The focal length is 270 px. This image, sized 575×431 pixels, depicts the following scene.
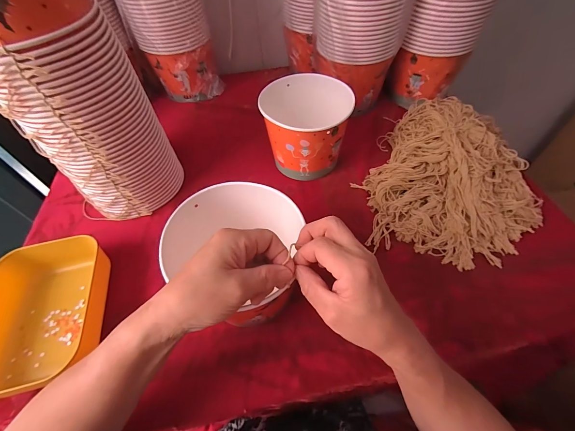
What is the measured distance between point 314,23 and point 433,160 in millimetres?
362

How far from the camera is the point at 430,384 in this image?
9.65 inches

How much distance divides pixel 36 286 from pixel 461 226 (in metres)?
0.66

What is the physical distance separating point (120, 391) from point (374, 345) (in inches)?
8.52

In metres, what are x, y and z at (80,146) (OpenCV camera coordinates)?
(-0.279, -0.094, 0.370)

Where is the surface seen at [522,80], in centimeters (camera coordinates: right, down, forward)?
(120.7, -69.8, 137.4)

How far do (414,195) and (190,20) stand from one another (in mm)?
570

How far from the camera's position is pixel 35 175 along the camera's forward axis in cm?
58.8

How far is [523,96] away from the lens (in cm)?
138.6

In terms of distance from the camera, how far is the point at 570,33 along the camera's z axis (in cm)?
128.7

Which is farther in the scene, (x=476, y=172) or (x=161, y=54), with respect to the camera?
(x=161, y=54)

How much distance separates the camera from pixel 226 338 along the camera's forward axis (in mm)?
378

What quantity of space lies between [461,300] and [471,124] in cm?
31.2

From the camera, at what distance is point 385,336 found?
0.23 m

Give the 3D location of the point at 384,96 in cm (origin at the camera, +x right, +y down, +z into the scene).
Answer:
(23.3, -28.6, 64.8)

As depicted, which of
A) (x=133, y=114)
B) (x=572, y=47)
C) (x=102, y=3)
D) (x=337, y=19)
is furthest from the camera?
(x=572, y=47)

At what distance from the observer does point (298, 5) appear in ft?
1.91

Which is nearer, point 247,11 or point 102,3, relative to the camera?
point 102,3

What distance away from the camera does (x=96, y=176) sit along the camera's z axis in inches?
16.11

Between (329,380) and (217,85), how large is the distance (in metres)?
0.69

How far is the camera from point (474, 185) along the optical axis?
436mm

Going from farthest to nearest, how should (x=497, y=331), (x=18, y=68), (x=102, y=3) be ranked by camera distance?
(x=102, y=3)
(x=497, y=331)
(x=18, y=68)

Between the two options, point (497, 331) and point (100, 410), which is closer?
point (100, 410)
